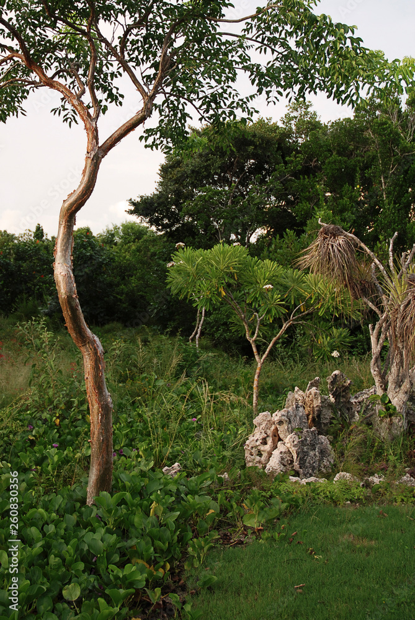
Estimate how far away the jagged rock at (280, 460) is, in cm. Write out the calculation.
Endpoints: (279, 441), (279, 472)
Physical size ≈ 29.0 cm
Size in pixels = 472 − 441 = 31 px
Focal length ≈ 440 px
Distance = focal length × physical size / size in pixels = 440 × 29.0 / 31 = 411.6 cm
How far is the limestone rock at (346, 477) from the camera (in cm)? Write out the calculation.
Endpoints: (333, 481), (358, 480)
Physical size ≈ 23.2 cm
Size in pixels = √((358 − 333)² + (481 − 480)²) = 25 px
Distance = focal length × physical size / size in pixels = 440 × 23.2 / 25 = 408.3 cm
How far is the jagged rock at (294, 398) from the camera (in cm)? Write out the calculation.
Endpoints: (285, 407), (304, 393)
Physical size ≈ 27.4 cm
Size in pixels = √((304 − 285)² + (407 − 393)²) = 24 px
Distance = focal length × physical size / size in pixels = 440 × 27.4 / 24 = 502.3 cm
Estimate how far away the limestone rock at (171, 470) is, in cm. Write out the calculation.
Endpoints: (163, 472), (181, 466)
Physical size ≈ 16.4 cm
Size in pixels = √((181 − 163)² + (472 − 466)²) = 19 px
Distance = focal length × physical size / size in pixels = 440 × 16.4 / 19 = 379.8 cm
